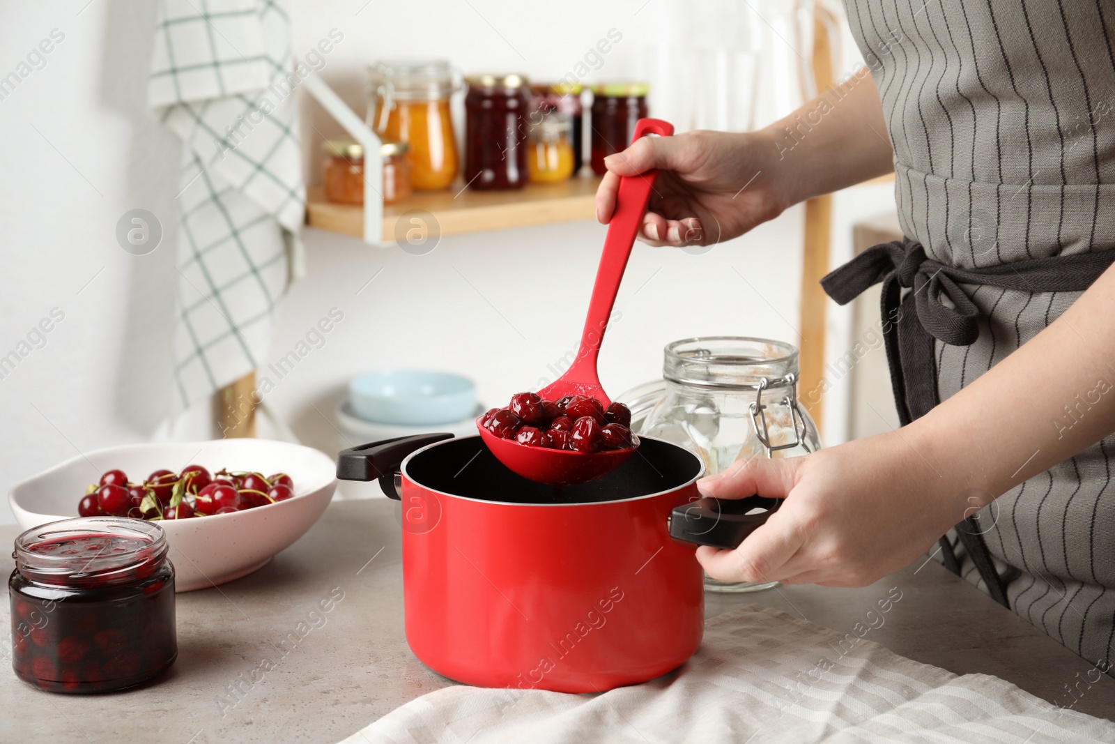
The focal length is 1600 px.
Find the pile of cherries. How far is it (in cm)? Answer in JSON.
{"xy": [182, 494], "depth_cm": 114.0}
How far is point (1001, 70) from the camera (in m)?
1.07
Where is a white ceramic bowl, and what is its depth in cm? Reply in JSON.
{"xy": [200, 533], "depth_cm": 109.1}
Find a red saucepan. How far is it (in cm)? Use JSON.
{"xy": [551, 561], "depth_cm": 94.6}
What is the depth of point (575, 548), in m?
0.95
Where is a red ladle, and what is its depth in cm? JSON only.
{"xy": [590, 342], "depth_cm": 111.5}
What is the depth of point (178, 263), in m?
1.82
